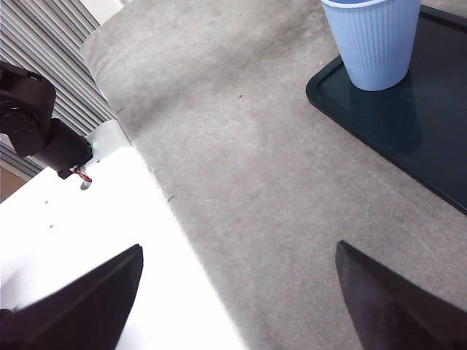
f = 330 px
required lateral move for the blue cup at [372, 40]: right
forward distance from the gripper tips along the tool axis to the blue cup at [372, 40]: 0.194 m
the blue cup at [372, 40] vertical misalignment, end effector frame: 0.076 m up
